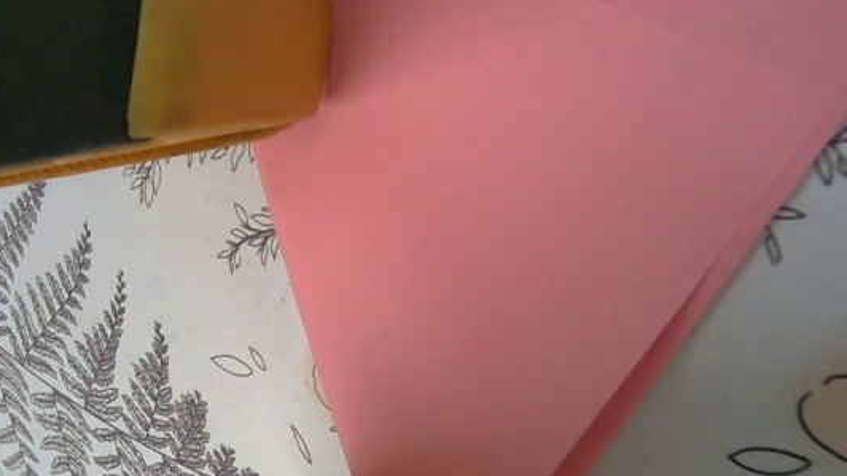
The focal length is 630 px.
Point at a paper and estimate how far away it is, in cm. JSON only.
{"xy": [526, 166], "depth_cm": 7.3}
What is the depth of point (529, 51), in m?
0.070
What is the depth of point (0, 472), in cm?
16.4
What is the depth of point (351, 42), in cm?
8.2
